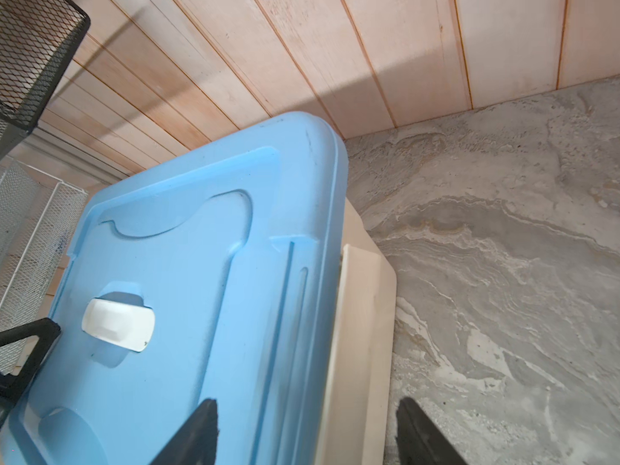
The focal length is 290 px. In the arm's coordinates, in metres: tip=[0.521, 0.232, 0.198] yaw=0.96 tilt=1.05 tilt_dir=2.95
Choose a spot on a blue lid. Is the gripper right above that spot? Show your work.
Blue lid: pixel (208, 240)
Going straight down, the gripper lands at: (316, 412)
Error right in the picture ≈ -0.066 m
Error up in the picture ≈ 0.080 m
Picture right, in the arm's axes = (cos(yaw), sin(yaw)) = (cos(0.96), sin(0.96)) = (0.574, 0.819)
Picture up, in the arm's axes = (-sin(yaw), cos(yaw)) = (-0.819, 0.574)
Move = error right · picture right + error up · picture up = -0.066 · (0.574, 0.819) + 0.080 · (-0.819, 0.574) = (-0.103, -0.008) m
Goal = tip + move = (0.521, 0.232) + (-0.103, -0.008) = (0.418, 0.224) m
Length of the move = √((-0.103)² + (-0.008)²) = 0.103 m
Lined up (within 0.02 m)? 0.103 ≥ 0.02, so no
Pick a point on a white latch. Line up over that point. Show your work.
White latch: pixel (122, 324)
Going straight down, the gripper lands at: (316, 412)
Error right in the picture ≈ -0.139 m
Error up in the picture ≈ 0.045 m
Picture right, in the arm's axes = (cos(yaw), sin(yaw)) = (cos(0.96), sin(0.96)) = (0.574, 0.819)
Picture up, in the arm's axes = (-sin(yaw), cos(yaw)) = (-0.819, 0.574)
Move = error right · picture right + error up · picture up = -0.139 · (0.574, 0.819) + 0.045 · (-0.819, 0.574) = (-0.117, -0.088) m
Goal = tip + move = (0.521, 0.232) + (-0.117, -0.088) = (0.404, 0.144) m
Length of the move = √((-0.117)² + (-0.088)²) = 0.146 m
Lined up before the move (within 0.02 m)? 0.146 ≥ 0.02, so no
